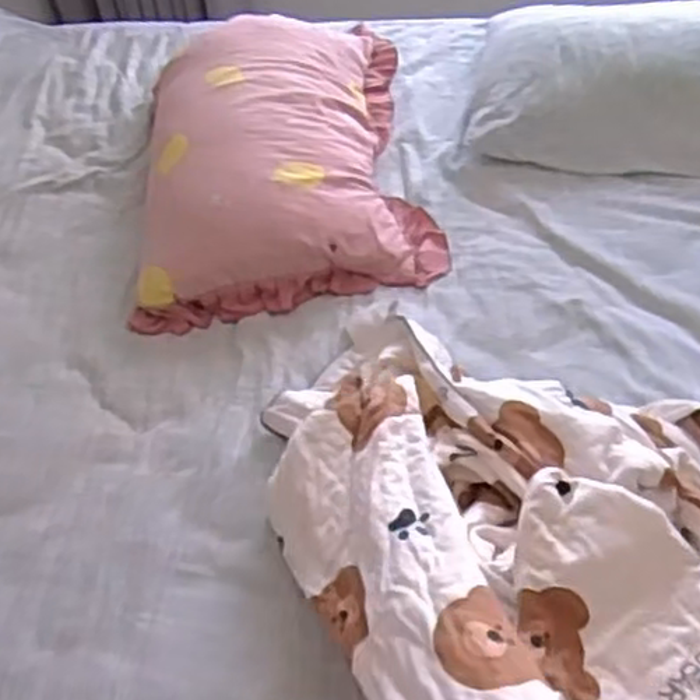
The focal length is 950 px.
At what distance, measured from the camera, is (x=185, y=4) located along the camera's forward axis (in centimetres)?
265.6

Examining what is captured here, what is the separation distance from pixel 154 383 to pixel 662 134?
2.871 ft

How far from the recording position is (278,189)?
133.0 centimetres

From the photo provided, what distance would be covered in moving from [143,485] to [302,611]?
263 millimetres

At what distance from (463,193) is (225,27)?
1.869 ft

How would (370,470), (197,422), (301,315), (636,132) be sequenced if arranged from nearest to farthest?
(370,470) < (197,422) < (301,315) < (636,132)

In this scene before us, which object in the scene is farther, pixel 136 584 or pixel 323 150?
pixel 323 150

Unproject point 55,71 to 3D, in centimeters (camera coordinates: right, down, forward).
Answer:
(-60.4, -56.8, 188.4)

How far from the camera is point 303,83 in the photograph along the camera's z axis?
5.176 feet

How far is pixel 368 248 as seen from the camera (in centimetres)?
137.3

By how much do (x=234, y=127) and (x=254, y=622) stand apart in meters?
0.76

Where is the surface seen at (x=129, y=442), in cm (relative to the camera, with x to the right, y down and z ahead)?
(-27.8, 11.4, 120.8)

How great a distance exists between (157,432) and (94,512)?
0.412 feet

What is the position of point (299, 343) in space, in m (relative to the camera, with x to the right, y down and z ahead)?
(-0.069, -0.011, 1.293)

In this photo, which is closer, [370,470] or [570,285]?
[370,470]

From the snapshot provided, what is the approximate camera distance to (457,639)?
0.78 meters

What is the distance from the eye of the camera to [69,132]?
1.72 metres

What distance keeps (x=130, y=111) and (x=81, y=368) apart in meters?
0.62

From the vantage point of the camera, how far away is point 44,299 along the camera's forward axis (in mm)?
1417

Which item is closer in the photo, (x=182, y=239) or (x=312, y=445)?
(x=312, y=445)

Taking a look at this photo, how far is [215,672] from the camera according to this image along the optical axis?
0.99 meters

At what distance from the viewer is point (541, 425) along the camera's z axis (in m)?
1.04

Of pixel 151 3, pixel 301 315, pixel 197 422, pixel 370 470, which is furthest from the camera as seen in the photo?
pixel 151 3
